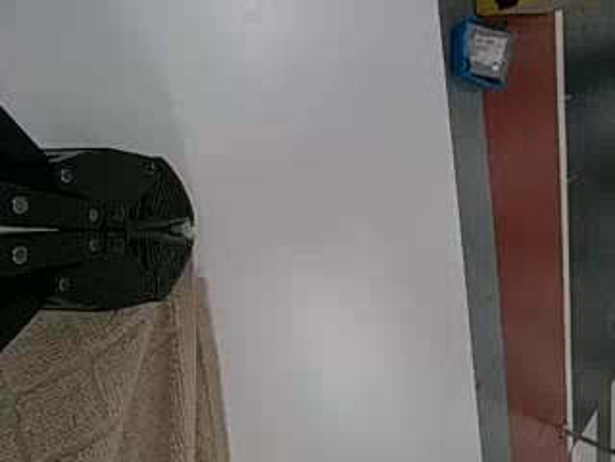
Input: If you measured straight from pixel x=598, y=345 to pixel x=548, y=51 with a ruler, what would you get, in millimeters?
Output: 2398 mm
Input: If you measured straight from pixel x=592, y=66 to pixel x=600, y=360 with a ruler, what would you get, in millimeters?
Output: 2319 mm
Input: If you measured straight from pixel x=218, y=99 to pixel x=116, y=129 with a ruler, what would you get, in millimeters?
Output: 55 mm
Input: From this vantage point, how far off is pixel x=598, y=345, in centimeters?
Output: 322.7 cm
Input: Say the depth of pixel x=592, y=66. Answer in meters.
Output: 2.648 m
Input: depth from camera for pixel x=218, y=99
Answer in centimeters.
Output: 22.6 cm
